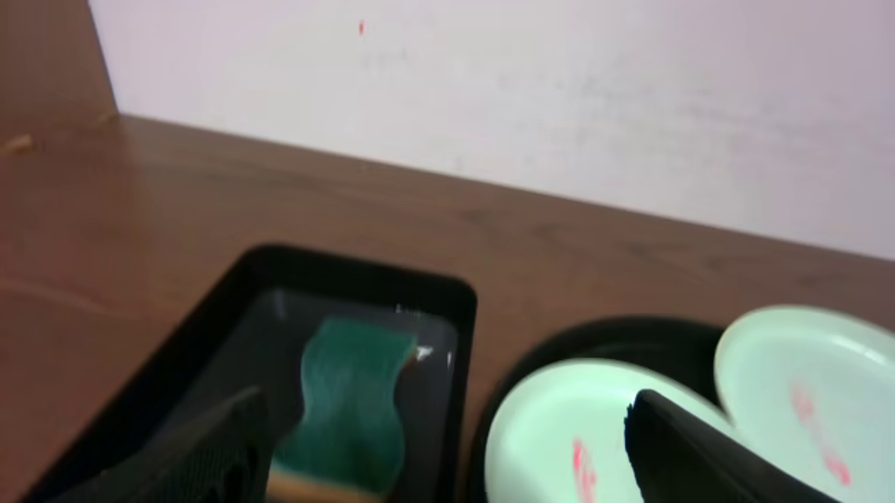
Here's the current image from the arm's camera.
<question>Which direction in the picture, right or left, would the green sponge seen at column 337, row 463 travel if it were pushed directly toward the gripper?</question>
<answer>right</answer>
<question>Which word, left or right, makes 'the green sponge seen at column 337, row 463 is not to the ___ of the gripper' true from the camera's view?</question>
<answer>right</answer>
